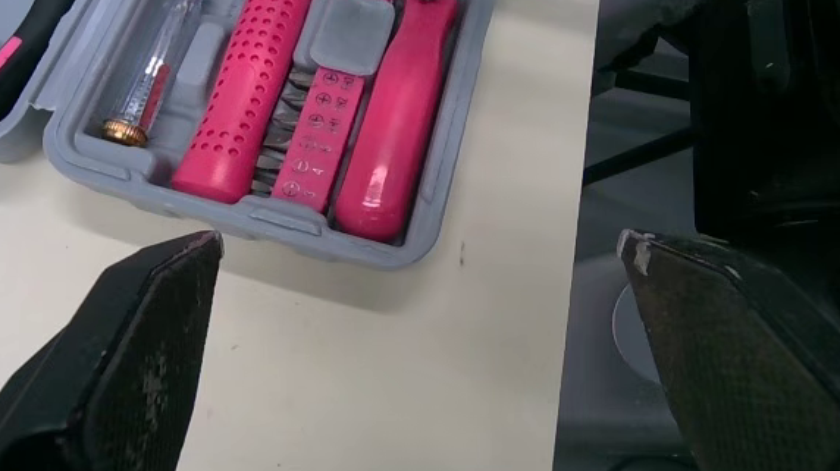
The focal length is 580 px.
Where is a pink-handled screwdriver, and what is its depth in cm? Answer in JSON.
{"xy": [216, 169], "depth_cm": 16.6}
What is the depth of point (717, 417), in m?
0.07
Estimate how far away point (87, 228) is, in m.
0.18
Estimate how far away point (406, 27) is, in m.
0.19
